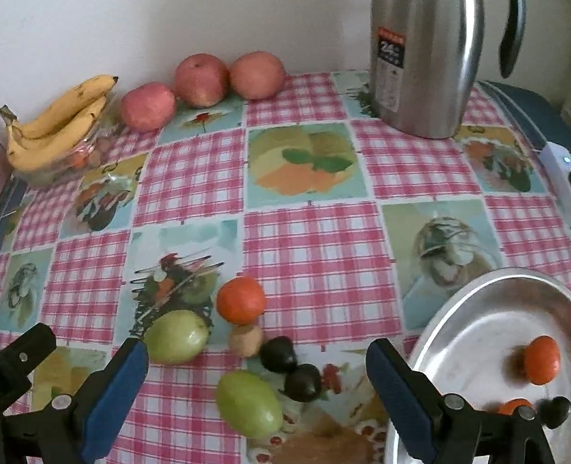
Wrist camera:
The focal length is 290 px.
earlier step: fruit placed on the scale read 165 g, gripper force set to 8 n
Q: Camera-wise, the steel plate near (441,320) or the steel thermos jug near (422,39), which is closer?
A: the steel plate
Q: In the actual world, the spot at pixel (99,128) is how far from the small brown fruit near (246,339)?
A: 13.3 inches
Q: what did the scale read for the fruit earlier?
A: 165 g
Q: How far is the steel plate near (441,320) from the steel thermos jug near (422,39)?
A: 9.7 inches
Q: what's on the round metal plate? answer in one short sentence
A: there are small reddish-orange and black fruits on the plate.
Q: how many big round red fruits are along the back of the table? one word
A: three
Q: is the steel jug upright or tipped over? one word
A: upright
